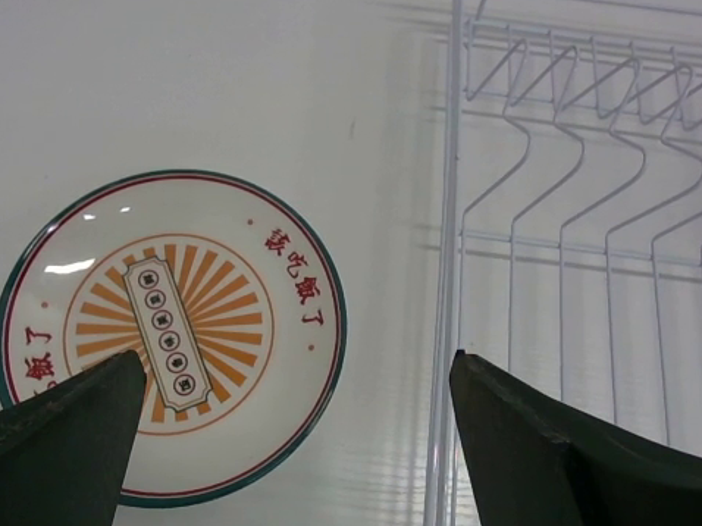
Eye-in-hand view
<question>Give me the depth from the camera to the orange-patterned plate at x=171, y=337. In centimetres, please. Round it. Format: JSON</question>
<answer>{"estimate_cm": 34}</answer>
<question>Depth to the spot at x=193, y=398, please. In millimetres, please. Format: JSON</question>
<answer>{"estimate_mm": 324}</answer>
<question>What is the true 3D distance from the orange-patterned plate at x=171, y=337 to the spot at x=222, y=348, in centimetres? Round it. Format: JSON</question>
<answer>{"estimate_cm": 3}</answer>
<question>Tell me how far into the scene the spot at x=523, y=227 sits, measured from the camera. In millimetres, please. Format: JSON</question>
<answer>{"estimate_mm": 398}</answer>
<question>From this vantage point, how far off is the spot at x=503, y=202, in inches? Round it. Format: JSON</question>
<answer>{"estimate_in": 16}</answer>
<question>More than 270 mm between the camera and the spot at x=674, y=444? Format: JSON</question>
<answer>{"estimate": true}</answer>
